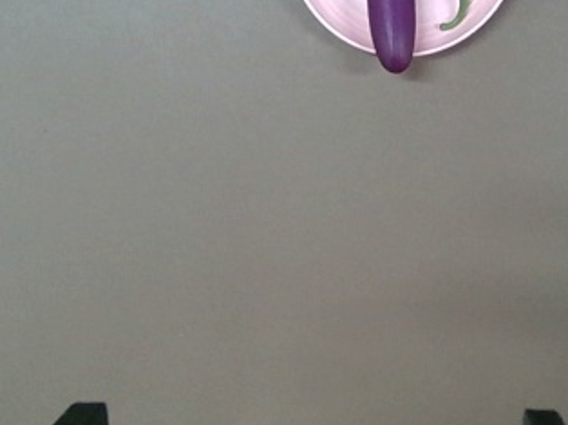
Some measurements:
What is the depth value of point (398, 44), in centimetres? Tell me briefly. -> From the viewpoint of this photo, point (398, 44) is 57.0 centimetres away.
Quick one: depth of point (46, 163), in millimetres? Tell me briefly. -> Point (46, 163) sits 689 millimetres from the camera.
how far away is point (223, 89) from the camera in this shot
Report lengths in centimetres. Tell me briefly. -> Relative to the camera, point (223, 89) sits at a depth of 65.0 centimetres.
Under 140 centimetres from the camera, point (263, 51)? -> yes
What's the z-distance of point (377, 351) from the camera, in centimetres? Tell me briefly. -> Point (377, 351) is at a depth of 68.0 centimetres.
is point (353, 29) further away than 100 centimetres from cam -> no
